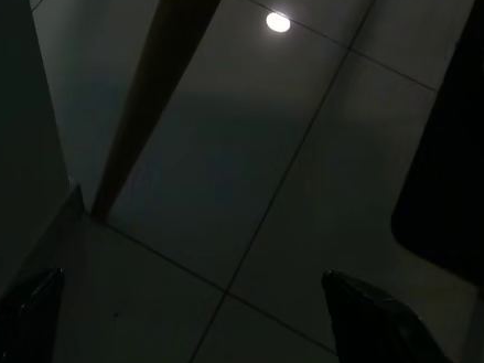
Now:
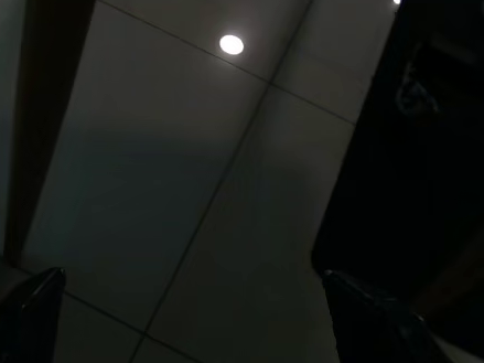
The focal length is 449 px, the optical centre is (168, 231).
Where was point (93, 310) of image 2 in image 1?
[176, 268]
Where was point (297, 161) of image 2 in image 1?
[376, 128]
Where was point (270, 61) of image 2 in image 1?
[349, 26]
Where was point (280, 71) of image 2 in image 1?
[360, 36]
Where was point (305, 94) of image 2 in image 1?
[386, 60]
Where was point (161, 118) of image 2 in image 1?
[239, 83]
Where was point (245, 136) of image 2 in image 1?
[323, 102]
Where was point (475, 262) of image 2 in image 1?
out of view
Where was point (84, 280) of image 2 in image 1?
[167, 239]
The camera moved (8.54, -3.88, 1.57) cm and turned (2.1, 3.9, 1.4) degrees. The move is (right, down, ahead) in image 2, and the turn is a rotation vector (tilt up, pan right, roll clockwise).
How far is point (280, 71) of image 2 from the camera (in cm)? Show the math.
In image 1: (360, 36)
Lens distortion: small
With the camera's turn undone = (360, 36) rotated by (-2.1, -3.9, -1.4) degrees = (318, 56)
Shift in x = 318 − 280 = 38 px
Pixels from centre = 318 − 168 = 150 px
Depth = (focal length × move right − pixels from centre × move ahead) / shift = (449 × 8.54 − 150 × 1.57) / 38 = (3834.46 − 235.5) / 38 = 3598.96 / 38 = 94.7 cm
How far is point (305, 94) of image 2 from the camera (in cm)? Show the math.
In image 1: (386, 60)
Lens distortion: small
With the camera's turn undone = (386, 60) rotated by (-2.1, -3.9, -1.4) degrees = (343, 79)
Shift in x = 343 − 305 = 38 px
Pixels from centre = 343 − 168 = 175 px
Depth = (focal length × move right − pixels from centre × move ahead) / shift = (449 × 8.54 − 175 × 1.57) / 38 = (3834.46 − 274.75) / 38 = 3559.71 / 38 = 93.7 cm
